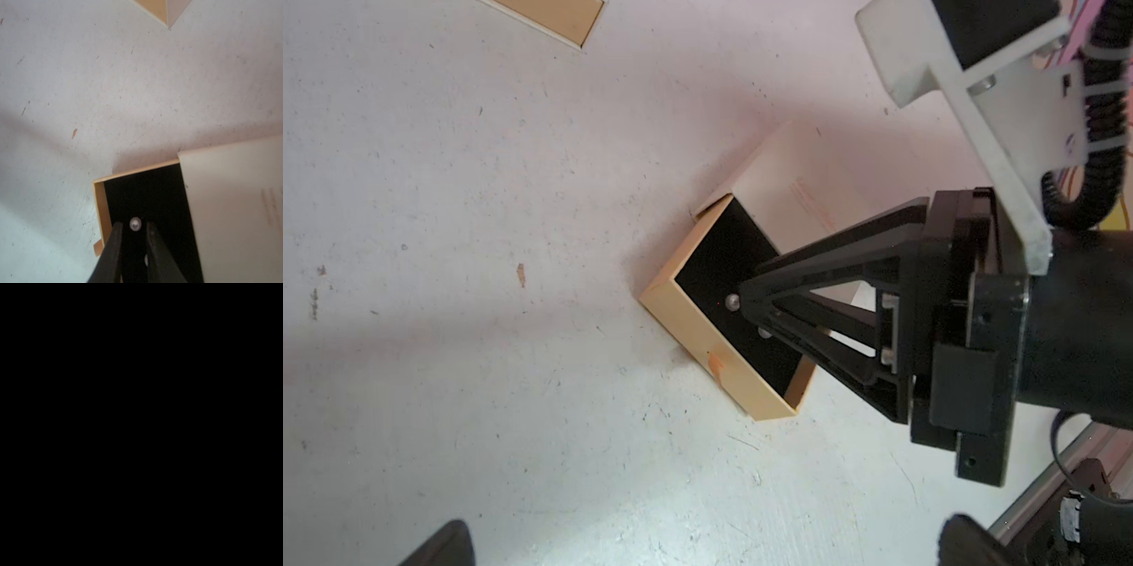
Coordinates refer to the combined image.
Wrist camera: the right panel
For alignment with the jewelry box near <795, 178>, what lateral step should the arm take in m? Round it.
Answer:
0.05 metres right
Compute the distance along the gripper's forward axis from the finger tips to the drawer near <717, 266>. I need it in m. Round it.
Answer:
~0.14 metres
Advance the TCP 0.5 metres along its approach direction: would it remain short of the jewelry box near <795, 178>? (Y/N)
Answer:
N
